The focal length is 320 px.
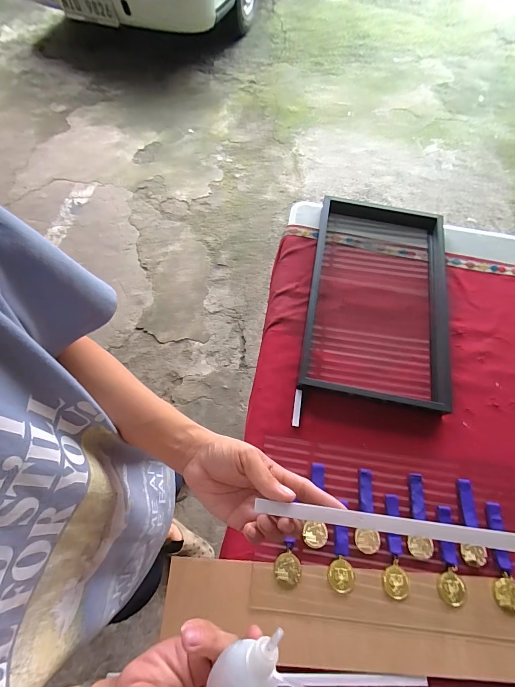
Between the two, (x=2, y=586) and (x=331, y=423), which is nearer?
(x=2, y=586)

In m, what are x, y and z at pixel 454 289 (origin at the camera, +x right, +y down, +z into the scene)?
(0.532, -0.146, 0.855)

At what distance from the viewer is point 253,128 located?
2.31m

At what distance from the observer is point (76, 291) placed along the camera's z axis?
1.030ft

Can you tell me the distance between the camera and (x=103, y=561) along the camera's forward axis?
38.2 cm

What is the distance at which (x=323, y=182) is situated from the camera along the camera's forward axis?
204.3 cm

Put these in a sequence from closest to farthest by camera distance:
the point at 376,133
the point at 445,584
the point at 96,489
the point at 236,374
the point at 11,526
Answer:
the point at 11,526 < the point at 96,489 < the point at 445,584 < the point at 236,374 < the point at 376,133

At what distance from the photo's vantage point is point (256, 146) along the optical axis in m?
2.17

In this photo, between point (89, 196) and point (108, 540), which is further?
point (89, 196)

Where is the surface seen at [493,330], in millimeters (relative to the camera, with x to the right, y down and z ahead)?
(602, -33, 810)

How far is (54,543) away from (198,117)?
2713 millimetres

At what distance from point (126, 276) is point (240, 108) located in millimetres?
1630

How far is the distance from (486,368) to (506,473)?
240 millimetres

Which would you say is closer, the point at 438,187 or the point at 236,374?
the point at 236,374

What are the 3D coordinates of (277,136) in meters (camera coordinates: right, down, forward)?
(0.140, -1.434, 2.196)

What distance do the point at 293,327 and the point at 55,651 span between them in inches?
25.83

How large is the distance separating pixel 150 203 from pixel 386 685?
216.2cm

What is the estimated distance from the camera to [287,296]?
32.75 inches

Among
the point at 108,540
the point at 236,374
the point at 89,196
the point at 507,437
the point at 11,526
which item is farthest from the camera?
the point at 89,196

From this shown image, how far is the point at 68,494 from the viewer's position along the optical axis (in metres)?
0.29

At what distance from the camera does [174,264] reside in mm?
1729

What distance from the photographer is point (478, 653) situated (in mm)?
550

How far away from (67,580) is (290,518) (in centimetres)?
23.9
